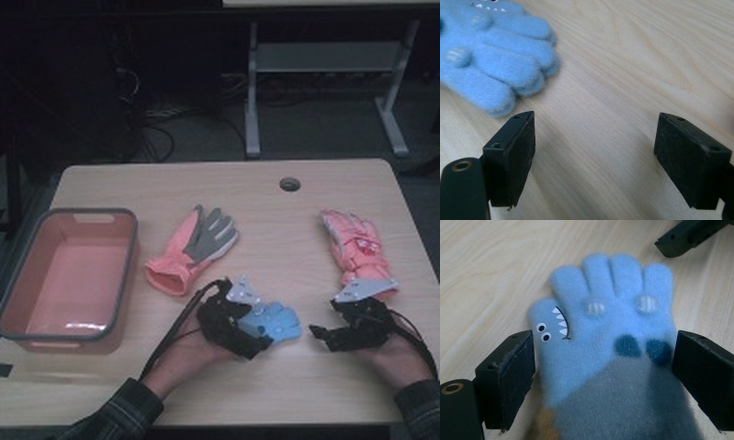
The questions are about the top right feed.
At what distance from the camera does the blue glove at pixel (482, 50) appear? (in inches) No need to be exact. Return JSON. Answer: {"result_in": 4}
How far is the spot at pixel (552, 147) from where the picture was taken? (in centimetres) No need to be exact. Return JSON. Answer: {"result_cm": 11}
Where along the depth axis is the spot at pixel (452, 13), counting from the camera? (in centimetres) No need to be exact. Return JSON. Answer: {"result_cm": 12}
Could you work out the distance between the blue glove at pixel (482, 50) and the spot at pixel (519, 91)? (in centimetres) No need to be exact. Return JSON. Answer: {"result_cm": 3}
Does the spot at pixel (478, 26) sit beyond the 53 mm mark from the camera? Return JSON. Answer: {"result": true}
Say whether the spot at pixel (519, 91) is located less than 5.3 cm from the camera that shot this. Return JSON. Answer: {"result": false}
